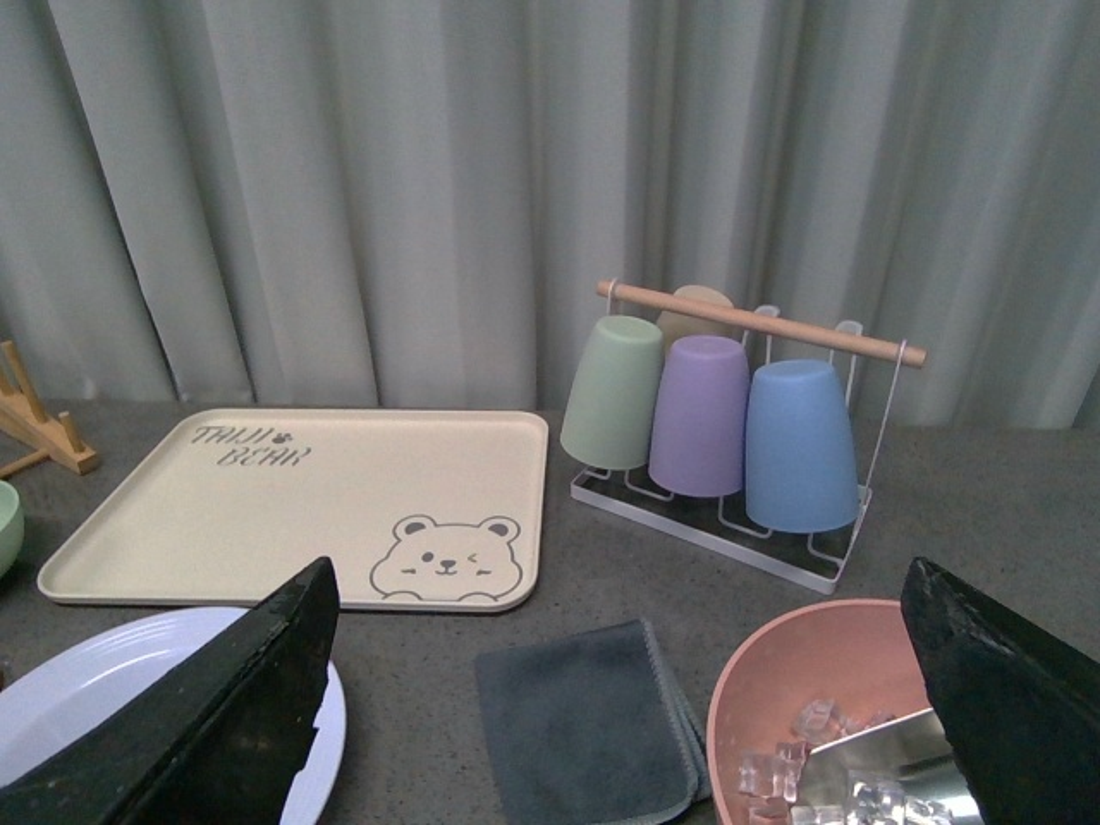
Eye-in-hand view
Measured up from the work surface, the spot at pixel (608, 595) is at 0.0 cm.
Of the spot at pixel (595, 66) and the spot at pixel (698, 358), the spot at pixel (698, 358) is lower.
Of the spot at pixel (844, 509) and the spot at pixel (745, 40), the spot at pixel (745, 40) is higher.
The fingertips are 30.0 cm off the work surface.
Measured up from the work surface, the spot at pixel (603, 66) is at 33.7 cm.
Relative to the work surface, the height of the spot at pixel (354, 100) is 31.0 cm.
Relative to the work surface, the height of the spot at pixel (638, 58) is 34.4 cm.
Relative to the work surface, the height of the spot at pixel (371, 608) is 0.0 cm.
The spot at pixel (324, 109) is 30.4 cm above the work surface.
